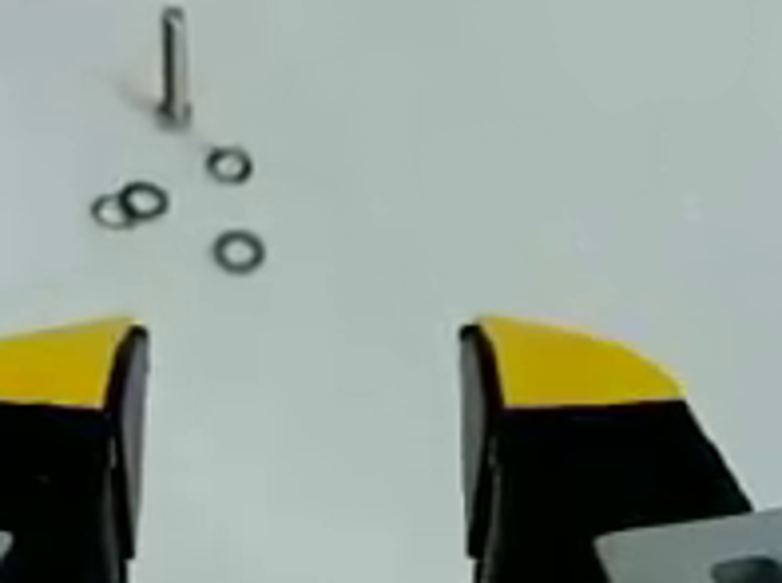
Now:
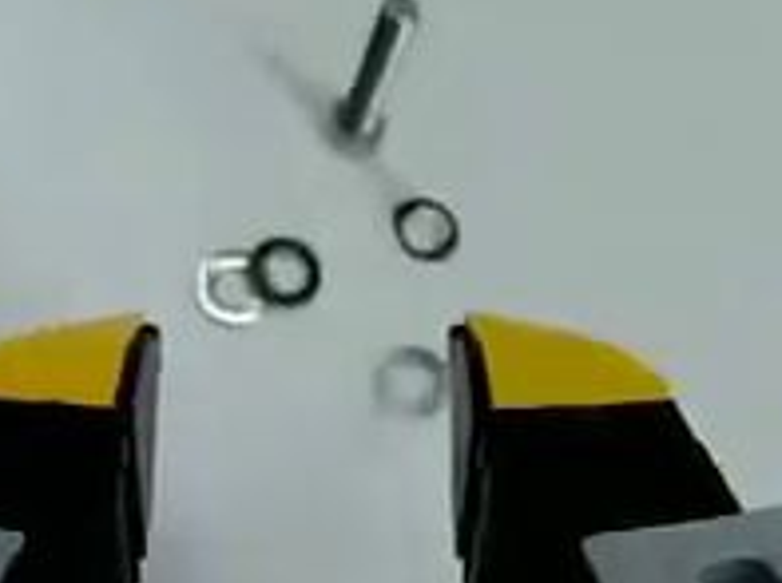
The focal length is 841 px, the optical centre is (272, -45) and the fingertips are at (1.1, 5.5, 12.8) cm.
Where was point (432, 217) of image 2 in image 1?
[233, 158]
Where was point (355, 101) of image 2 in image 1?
[167, 98]
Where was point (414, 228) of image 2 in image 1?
[223, 166]
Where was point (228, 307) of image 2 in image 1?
[108, 225]
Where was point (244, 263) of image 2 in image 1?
[115, 200]
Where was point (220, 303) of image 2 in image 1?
[103, 223]
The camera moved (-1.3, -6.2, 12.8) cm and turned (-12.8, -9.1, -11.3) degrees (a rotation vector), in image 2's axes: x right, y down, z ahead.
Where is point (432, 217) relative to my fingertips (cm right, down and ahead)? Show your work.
In image 1: (233, 158)
Lens distortion: small
With the camera's turn undone = (233, 158) rotated by (12.8, 9.1, 11.3) degrees = (346, -31)
Parallax in y = -31 - 217 = -248 px
Pixels from centre = -31 - (-45) = 14 px
Depth = (focal length · move down - pixels from centre · move ahead) / parallax = (841 · (-6.2) - 14 · 12.8) / (-248) = (-5214.2 - 179.2) / (-248) = -5393.4 / (-248) = 21.7 cm
Right of the camera ≈ 4.3 cm
Down from the camera ≈ 7.1 cm
From the fingertips = (right, down, depth) - fingertips = (4.3, 7.1, 21.7) - (1.1, 5.5, 12.8) = (3.2, 1.6, 8.9) cm
Between the fingers? no
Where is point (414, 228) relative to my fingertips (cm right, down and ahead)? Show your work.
In image 1: (223, 166)
Lens distortion: small
With the camera's turn undone = (223, 166) rotated by (12.8, 9.1, 11.3) degrees = (335, -25)
Parallax in y = -25 - 228 = -253 px
Pixels from centre = -25 - (-45) = 20 px
Depth = (focal length · move down - pixels from centre · move ahead) / parallax = (841 · (-6.2) - 20 · 12.8) / (-253) = (-5214.2 - 256) / (-253) = -5470.2 / (-253) = 21.6 cm
Right of the camera ≈ 3.8 cm
Down from the camera ≈ 7.4 cm
From the fingertips = (right, down, depth) - fingertips = (3.8, 7.4, 21.6) - (1.1, 5.5, 12.8) = (2.7, 1.9, 8.8) cm
Between the fingers? no
